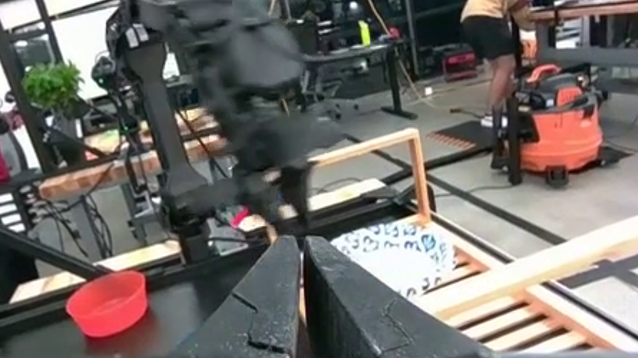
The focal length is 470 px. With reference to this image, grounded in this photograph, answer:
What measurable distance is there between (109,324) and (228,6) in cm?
45.1

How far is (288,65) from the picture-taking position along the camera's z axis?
1.343 feet

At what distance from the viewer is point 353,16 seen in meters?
3.756

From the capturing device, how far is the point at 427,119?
11.988 feet

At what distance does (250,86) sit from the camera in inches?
15.77

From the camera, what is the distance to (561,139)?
244.3cm

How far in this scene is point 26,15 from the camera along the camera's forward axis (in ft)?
10.127

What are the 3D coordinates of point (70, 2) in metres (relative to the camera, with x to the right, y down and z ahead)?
(-1.726, -1.235, 3.131)

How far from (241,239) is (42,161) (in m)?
1.306

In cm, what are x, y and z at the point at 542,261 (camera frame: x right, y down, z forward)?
(14.8, 5.5, 33.3)

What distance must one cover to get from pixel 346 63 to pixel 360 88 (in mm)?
302

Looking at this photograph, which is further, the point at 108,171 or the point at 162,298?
the point at 108,171

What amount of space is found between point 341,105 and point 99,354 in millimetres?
3650

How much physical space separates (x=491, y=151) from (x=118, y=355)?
283.1 centimetres

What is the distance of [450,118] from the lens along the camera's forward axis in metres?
3.587

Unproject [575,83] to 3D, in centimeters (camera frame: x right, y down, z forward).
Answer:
(123.5, -46.2, 244.4)

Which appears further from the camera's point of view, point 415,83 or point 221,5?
point 415,83

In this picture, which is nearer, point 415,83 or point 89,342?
point 89,342

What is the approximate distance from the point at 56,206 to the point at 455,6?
12.193 ft

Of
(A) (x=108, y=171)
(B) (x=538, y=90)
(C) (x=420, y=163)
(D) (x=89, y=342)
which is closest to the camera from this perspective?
(D) (x=89, y=342)

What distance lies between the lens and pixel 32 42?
3.134 m

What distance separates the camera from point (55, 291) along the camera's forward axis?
724 millimetres

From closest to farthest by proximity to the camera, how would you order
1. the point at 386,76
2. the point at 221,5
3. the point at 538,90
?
the point at 221,5 < the point at 538,90 < the point at 386,76
